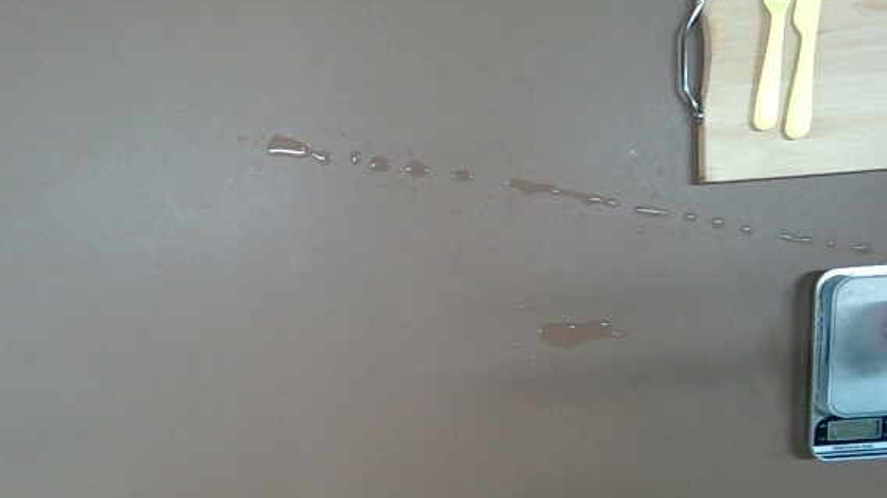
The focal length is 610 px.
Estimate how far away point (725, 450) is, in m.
0.654
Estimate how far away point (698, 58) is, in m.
0.581
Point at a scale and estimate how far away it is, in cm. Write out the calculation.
Location: (847, 394)
Edge pixels: (847, 269), (847, 458)
Size in pixels = 458 - 269 = 189 px
True size ≈ 20.1 cm
Depth = focal length · true size / size in pixels = 610 · 20.1 / 189 = 64.9 cm
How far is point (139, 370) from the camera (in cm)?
64.7
